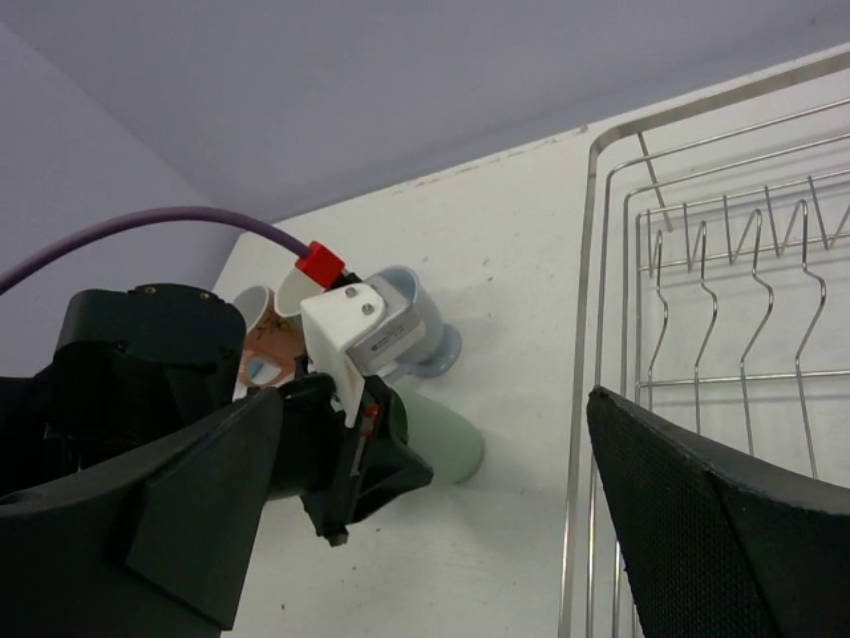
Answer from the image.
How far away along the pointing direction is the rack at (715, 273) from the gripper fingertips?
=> around 22.5 centimetres
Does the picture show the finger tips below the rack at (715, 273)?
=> yes
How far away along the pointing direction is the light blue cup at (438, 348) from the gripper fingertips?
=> around 23.5 centimetres
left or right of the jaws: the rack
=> right
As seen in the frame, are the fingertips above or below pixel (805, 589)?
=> above
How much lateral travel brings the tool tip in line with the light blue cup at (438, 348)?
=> right by 0.4 centimetres
